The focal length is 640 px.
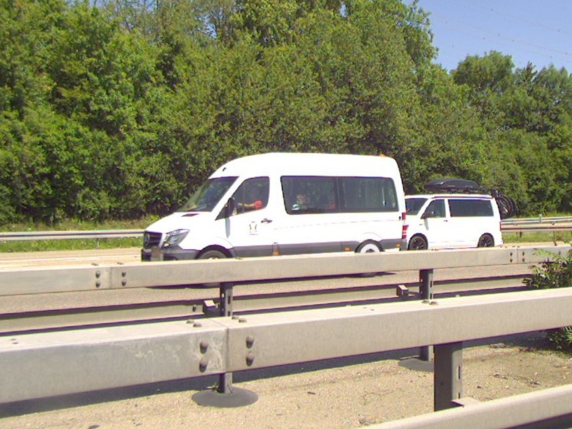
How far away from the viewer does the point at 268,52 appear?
36.7m

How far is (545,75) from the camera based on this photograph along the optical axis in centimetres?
6293

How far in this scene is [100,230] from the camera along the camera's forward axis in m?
27.3

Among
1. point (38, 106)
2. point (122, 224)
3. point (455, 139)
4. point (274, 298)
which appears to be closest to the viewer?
point (274, 298)

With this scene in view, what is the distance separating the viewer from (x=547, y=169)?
57.9 m

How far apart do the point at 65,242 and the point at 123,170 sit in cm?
648

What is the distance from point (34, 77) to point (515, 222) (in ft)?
75.2

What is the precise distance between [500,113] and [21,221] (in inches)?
1779

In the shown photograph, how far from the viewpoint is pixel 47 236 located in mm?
27251

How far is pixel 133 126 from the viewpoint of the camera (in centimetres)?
3287

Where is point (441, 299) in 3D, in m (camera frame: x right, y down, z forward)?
(1.55, 0.81, 6.38)

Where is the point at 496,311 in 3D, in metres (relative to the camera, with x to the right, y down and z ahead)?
(2.72, 1.20, 8.32)

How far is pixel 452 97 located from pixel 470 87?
918 centimetres

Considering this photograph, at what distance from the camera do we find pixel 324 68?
39453mm

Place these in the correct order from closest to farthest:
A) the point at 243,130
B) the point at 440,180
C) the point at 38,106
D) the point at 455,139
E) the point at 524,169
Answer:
the point at 440,180 < the point at 38,106 < the point at 243,130 < the point at 455,139 < the point at 524,169

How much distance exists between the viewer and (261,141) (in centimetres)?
3903

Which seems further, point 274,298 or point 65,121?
point 65,121

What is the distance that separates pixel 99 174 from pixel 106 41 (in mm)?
6561

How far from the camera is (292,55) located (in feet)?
124

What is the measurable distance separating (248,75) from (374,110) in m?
8.42

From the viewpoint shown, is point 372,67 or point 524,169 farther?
point 524,169

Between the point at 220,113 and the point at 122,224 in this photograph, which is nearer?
the point at 122,224

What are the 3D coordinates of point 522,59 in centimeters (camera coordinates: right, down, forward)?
(2366, -1488, 6329)
